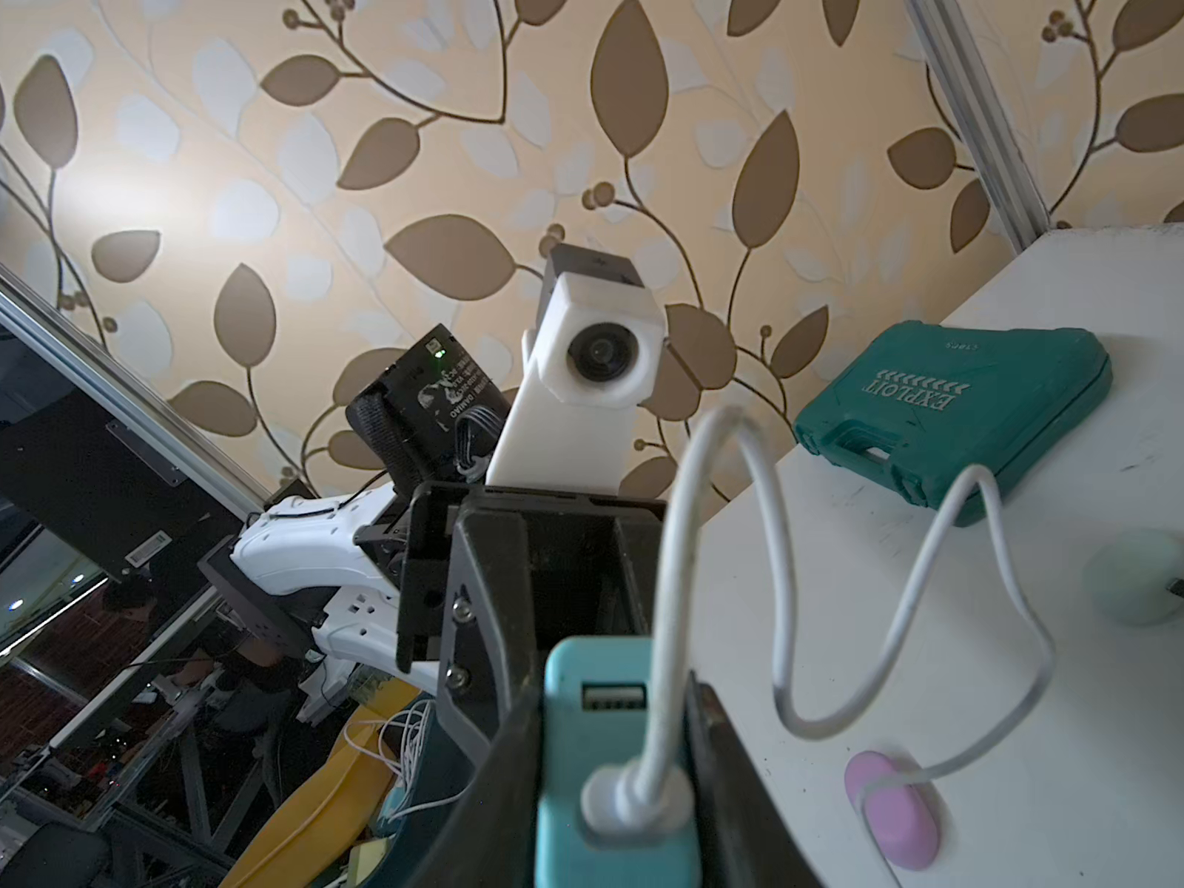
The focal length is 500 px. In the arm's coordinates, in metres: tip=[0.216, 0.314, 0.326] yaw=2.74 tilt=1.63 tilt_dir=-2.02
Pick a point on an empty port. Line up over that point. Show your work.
Empty port: pixel (612, 695)
Spot straight below the gripper: (609, 718)
Gap right in the picture ~ 0.006 m
Gap up in the picture ~ -0.004 m
Picture right, in the arm's axes = (cos(yaw), sin(yaw)) = (cos(2.74), sin(2.74)) = (-0.920, 0.391)
Picture up, in the arm's axes = (-sin(yaw), cos(yaw)) = (-0.391, -0.920)
Move = gap right * picture right + gap up * picture up = 0.006 * (-0.920, 0.391) + (-0.004) * (-0.391, -0.920) = (-0.004, 0.006) m
Goal = tip + move = (0.216, 0.314) + (-0.004, 0.006) = (0.212, 0.320) m
Length of the move = sqrt((-0.004)**2 + 0.006**2) = 0.007 m
Lined up before moving (within 0.02 m)? 0.007 < 0.02, so yes
